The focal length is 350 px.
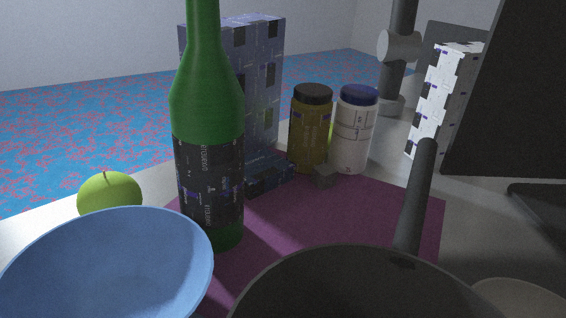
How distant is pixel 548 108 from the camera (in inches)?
16.38

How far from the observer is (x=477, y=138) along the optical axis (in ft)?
1.43

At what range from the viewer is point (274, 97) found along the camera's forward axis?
60.6 centimetres

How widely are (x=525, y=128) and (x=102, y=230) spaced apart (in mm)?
514

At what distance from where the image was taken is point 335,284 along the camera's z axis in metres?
0.31

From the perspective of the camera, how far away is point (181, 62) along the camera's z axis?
0.33 m

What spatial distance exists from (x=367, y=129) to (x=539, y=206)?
0.28 meters

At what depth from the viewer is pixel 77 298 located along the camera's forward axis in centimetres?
35.0

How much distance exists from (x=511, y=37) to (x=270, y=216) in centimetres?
35.3

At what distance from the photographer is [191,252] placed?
376mm

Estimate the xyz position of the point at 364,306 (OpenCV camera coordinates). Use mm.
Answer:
(75, 136, 322)

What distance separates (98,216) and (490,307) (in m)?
0.38

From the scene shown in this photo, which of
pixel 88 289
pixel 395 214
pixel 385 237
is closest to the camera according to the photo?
pixel 88 289

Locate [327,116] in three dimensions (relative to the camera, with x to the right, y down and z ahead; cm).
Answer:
(6.7, -6.4, 52.6)

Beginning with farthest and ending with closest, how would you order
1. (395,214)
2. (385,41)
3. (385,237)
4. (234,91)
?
(385,41), (395,214), (385,237), (234,91)

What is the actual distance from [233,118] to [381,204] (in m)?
0.29

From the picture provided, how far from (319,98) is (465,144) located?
20.1 centimetres

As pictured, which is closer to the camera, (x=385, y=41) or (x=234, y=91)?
(x=234, y=91)

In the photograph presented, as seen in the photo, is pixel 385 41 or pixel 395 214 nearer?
pixel 395 214

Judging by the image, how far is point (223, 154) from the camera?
35.2cm

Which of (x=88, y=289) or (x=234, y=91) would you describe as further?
(x=88, y=289)

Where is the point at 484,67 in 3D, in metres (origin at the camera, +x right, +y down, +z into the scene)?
(0.223, -0.102, 0.387)

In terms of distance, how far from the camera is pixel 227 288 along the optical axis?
378mm
